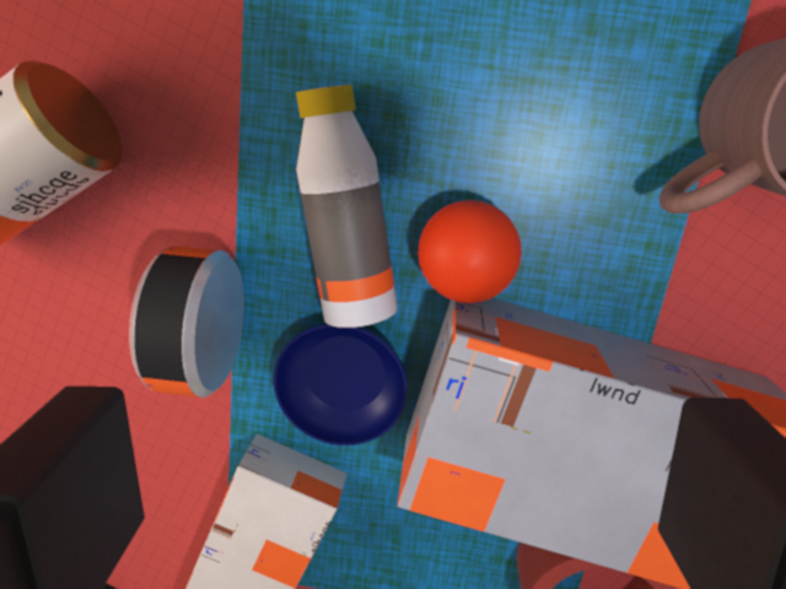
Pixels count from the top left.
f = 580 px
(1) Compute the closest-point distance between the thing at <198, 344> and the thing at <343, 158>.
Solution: About 1.9 inches.
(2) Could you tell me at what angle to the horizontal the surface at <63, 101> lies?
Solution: About 90 deg.
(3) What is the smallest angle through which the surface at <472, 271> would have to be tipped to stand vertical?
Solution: About 83 deg.
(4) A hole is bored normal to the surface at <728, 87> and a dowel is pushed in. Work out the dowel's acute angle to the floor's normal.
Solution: About 88 deg.
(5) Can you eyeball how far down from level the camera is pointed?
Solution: About 70 deg.
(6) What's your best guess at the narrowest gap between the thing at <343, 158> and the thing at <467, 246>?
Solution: About 0.7 inches.
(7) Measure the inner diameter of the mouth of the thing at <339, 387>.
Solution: About 3.2 inches.
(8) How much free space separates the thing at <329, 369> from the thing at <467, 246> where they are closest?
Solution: About 1.9 inches.
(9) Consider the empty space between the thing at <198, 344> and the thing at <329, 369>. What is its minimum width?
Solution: About 1.0 inches.
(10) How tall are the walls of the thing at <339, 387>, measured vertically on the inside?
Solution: About 0.7 inches.
